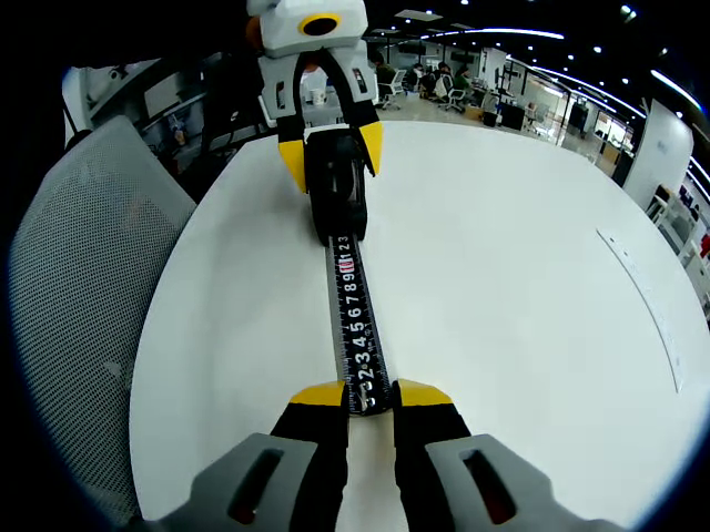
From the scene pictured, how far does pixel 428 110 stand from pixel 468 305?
4453mm

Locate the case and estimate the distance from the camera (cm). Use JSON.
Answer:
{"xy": [335, 188], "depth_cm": 16.5}

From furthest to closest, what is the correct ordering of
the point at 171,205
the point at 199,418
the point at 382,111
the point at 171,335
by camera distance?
the point at 382,111 → the point at 171,205 → the point at 171,335 → the point at 199,418

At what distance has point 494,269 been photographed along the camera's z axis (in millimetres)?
178

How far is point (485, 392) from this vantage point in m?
0.116

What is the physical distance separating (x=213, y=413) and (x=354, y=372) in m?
0.099

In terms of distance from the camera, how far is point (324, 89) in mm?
888

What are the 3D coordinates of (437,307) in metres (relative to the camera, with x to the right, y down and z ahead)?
(0.052, 0.024, 0.158)

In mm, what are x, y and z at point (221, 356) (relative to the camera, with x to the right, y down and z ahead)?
(-99, 58, 135)

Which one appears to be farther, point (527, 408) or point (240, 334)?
point (240, 334)

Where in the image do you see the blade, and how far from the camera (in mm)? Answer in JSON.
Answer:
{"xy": [355, 334], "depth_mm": 136}

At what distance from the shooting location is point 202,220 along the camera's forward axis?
24.3 centimetres

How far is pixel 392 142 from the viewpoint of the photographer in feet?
1.211

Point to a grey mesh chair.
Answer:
(78, 288)

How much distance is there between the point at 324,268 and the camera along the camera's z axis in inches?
7.22

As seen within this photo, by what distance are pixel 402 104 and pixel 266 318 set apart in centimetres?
472.7

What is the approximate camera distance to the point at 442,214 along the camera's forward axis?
0.742 ft

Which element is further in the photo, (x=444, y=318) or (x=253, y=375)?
(x=444, y=318)

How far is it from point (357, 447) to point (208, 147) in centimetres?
114.3

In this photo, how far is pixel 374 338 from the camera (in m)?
0.134
